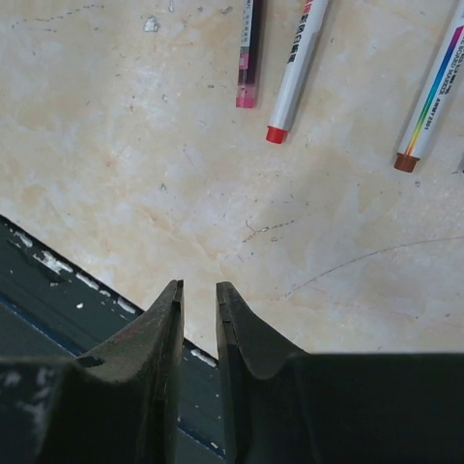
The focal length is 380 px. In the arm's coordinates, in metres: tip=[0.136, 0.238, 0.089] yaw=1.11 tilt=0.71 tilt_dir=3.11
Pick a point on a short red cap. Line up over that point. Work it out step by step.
Short red cap: at (275, 135)
Going straight down, the gripper lands at: (249, 239)
Gap right in the picture ≈ 0.014 m
Gap up in the picture ≈ 0.059 m
Picture right, in the arm's axes = (cos(yaw), sin(yaw)) = (cos(1.11), sin(1.11)) = (0.445, 0.896)
Picture up, in the arm's axes = (-sin(yaw), cos(yaw)) = (-0.896, 0.445)
Move = gap right × picture right + gap up × picture up = 0.014 × (0.445, 0.896) + 0.059 × (-0.896, 0.445) = (-0.047, 0.039) m
Target = tip + move = (0.136, 0.238) + (-0.047, 0.039) = (0.089, 0.277) m
Length of the move = √((-0.047)² + 0.039²) = 0.061 m
Lined up before the move (within 0.02 m)? 0.061 ≥ 0.02, so no
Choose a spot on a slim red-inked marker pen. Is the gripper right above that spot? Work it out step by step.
Slim red-inked marker pen: at (248, 89)
Going straight down, the gripper lands at: (249, 239)
Gap right in the picture ≈ -0.001 m
Gap up in the picture ≈ 0.082 m
Picture right, in the arm's axes = (cos(yaw), sin(yaw)) = (cos(1.11), sin(1.11)) = (0.445, 0.896)
Picture up, in the arm's axes = (-sin(yaw), cos(yaw)) = (-0.896, 0.445)
Move = gap right × picture right + gap up × picture up = -0.001 × (0.445, 0.896) + 0.082 × (-0.896, 0.445) = (-0.074, 0.036) m
Target = tip + move = (0.136, 0.238) + (-0.074, 0.036) = (0.062, 0.274) m
Length of the move = √((-0.074)² + 0.036²) = 0.082 m
Lined up (within 0.02 m)? 0.082 ≥ 0.02, so no
